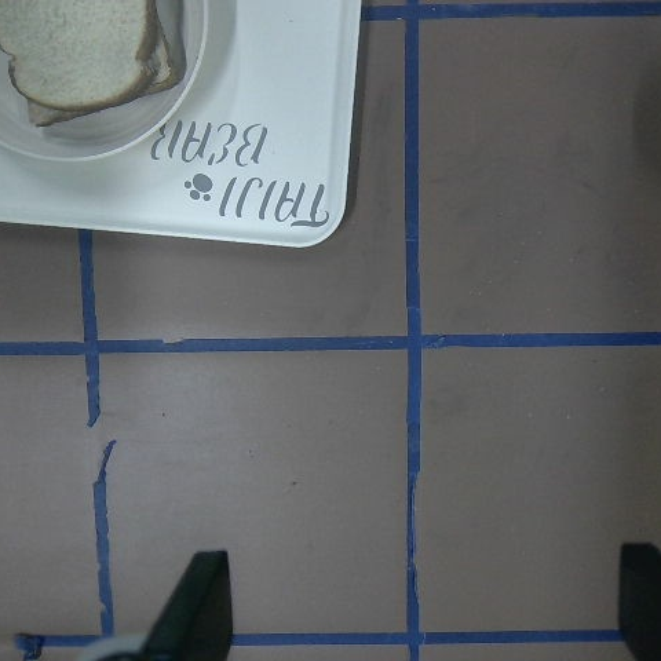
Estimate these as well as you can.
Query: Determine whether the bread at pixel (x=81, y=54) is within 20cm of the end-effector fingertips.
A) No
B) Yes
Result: A)
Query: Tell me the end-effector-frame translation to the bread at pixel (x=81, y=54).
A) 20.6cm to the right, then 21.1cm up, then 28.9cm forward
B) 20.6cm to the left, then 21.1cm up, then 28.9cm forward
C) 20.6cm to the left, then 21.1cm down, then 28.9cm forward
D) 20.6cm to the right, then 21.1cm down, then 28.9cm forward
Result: B)
